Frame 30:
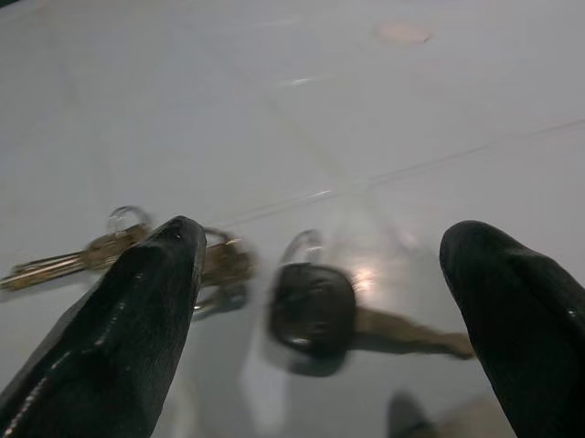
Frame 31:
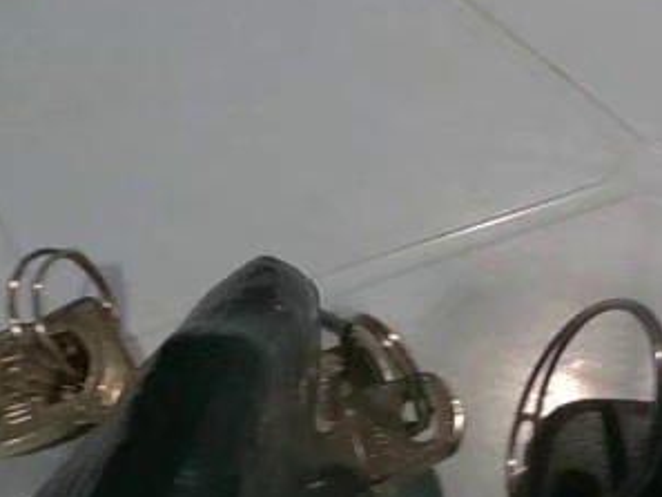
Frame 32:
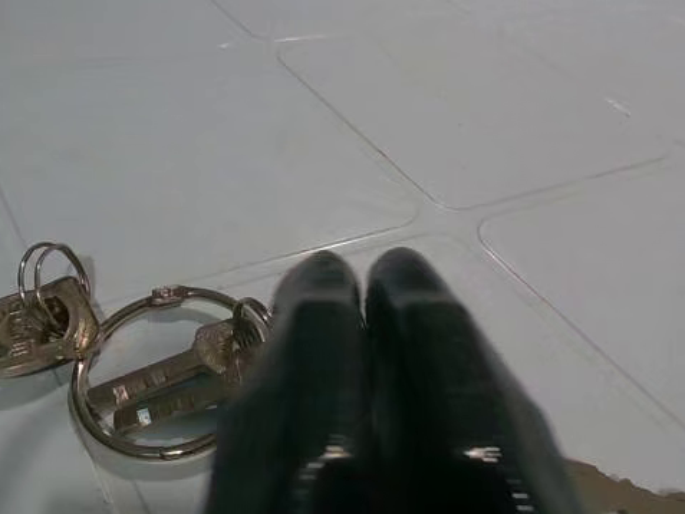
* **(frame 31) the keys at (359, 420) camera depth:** 11.2 centimetres.
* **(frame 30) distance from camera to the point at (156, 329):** 6.9 centimetres.
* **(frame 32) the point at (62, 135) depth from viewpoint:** 16.4 centimetres.
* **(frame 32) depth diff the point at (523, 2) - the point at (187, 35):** 6.9 centimetres.
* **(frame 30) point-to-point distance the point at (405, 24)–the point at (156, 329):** 35.2 centimetres.
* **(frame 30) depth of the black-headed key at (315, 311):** 12.7 centimetres.
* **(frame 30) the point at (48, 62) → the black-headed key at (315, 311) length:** 27.8 centimetres.
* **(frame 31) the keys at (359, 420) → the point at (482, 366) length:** 2.1 centimetres.
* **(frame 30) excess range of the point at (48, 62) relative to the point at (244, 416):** 16.1 centimetres.
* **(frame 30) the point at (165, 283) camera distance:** 7.2 centimetres.
